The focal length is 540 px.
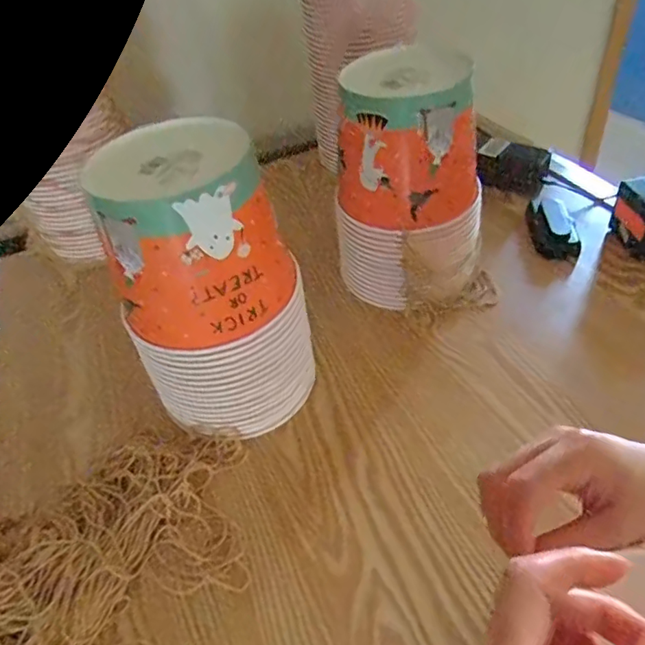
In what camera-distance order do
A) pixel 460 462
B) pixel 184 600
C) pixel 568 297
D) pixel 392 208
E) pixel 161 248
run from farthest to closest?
pixel 568 297 → pixel 392 208 → pixel 460 462 → pixel 184 600 → pixel 161 248

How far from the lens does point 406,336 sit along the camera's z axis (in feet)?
1.980

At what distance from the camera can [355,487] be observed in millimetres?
475

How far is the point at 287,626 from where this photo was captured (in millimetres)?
400

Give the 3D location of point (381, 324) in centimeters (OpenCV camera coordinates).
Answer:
(6.9, 0.2, 62.5)

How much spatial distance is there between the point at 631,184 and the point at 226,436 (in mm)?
557

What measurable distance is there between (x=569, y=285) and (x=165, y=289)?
19.06 inches

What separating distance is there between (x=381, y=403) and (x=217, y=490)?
179mm

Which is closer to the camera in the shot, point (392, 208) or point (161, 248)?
point (161, 248)

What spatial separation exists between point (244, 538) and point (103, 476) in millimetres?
148

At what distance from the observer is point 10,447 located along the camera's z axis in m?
0.548

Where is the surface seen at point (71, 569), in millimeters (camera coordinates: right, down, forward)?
(-196, 193, 419)

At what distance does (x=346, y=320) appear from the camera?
0.632m

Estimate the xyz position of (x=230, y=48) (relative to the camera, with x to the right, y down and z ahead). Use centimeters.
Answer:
(-15.0, -45.0, 88.0)

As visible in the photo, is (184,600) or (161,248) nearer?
(161,248)

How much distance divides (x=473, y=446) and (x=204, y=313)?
270mm

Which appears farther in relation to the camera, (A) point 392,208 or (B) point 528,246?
(B) point 528,246

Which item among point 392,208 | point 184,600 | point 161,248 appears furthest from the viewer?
point 392,208

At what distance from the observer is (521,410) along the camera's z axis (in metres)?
0.515

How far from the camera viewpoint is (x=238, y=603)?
41.4 centimetres

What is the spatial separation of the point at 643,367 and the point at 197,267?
0.452m

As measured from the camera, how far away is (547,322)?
60.6 centimetres

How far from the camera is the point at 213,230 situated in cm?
38.4
